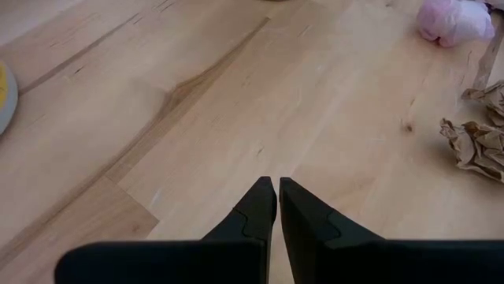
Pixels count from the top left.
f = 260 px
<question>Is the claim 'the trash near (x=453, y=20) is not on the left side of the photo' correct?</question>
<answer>yes</answer>
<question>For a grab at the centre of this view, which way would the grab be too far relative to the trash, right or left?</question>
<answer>left</answer>
